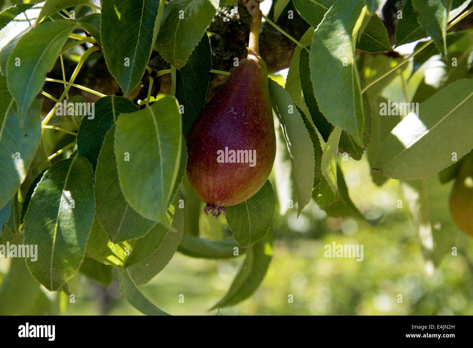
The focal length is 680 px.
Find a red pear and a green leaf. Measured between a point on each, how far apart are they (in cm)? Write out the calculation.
Red pear: at (233, 140), depth ~ 39.4 cm
Green leaf: at (60, 221), depth ~ 38.3 cm
Gap across the image ~ 10.7 cm
Depth gap = 39.4 - 38.3 = 1.1 cm
Distance = sqrt(gap across the image**2 + depth gap**2) = sqrt(10.7**2 + 1.1**2) = 10.8 cm
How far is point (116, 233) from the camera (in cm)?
37.4
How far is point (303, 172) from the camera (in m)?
0.408
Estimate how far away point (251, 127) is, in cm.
40.2
